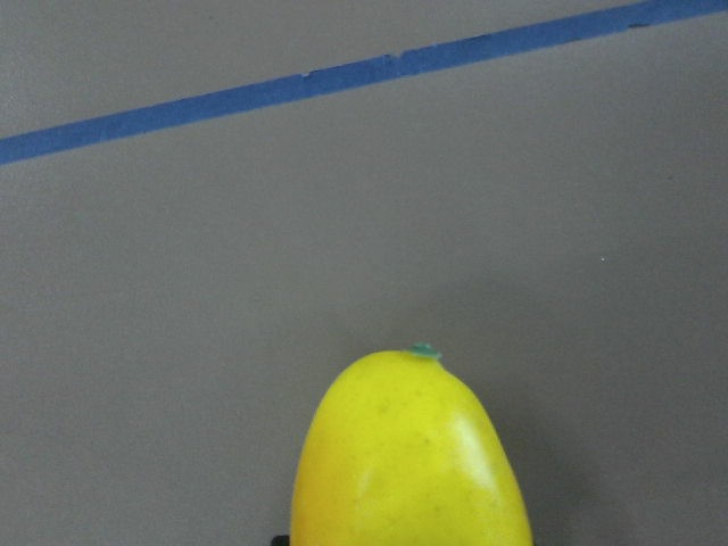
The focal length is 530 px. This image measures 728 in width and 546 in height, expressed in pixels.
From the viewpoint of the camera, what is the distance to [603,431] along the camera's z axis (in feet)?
0.565

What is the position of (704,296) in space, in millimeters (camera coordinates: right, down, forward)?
(114, 7, 177)

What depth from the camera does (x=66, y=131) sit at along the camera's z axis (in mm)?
196

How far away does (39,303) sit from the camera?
0.188 m

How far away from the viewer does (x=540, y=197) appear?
18.4 cm

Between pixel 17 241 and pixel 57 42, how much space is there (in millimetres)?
78

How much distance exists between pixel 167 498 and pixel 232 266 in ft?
0.266

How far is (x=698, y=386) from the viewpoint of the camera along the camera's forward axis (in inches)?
6.80

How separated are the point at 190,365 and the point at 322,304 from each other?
0.165ft

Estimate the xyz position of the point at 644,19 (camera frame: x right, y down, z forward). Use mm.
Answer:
(102, -93, 191)

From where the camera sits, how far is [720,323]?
0.575ft

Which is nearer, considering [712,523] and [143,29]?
[712,523]

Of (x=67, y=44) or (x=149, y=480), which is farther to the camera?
(x=67, y=44)

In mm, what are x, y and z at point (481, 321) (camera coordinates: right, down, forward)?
(40, 16, 179)

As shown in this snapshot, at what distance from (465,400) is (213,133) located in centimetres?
13.0

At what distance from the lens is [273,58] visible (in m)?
0.195

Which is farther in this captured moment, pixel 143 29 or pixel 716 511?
pixel 143 29

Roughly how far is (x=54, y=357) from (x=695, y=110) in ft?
0.794

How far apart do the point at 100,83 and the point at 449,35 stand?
13.1 centimetres

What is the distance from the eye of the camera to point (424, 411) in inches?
5.08

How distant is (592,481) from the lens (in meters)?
0.170
